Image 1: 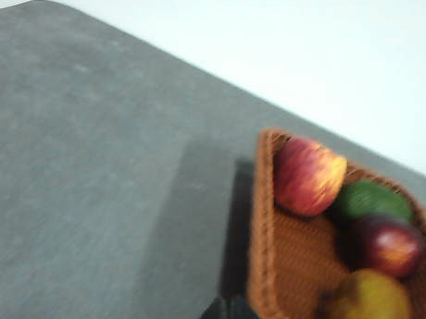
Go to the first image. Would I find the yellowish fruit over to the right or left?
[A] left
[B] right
B
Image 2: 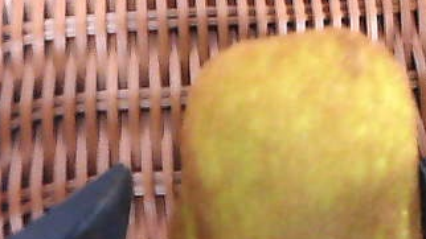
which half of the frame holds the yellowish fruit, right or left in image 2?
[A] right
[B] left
A
